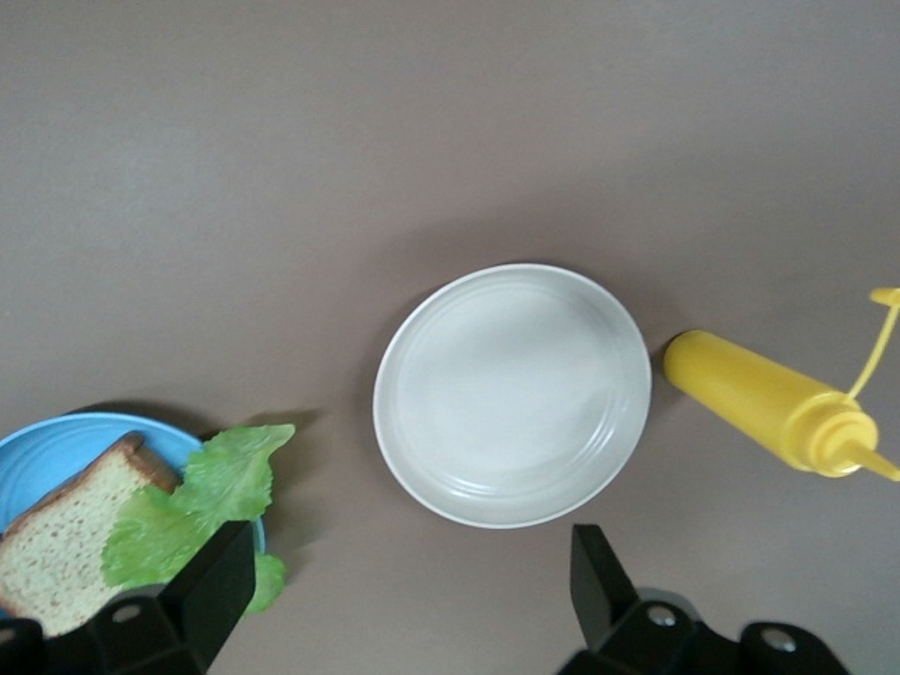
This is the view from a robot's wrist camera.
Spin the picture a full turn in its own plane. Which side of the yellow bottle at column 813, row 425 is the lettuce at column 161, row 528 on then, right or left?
Left
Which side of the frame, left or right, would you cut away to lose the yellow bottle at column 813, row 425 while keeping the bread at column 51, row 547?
Right
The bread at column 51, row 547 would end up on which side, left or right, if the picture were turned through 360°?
Left
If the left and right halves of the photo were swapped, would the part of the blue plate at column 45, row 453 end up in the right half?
Yes
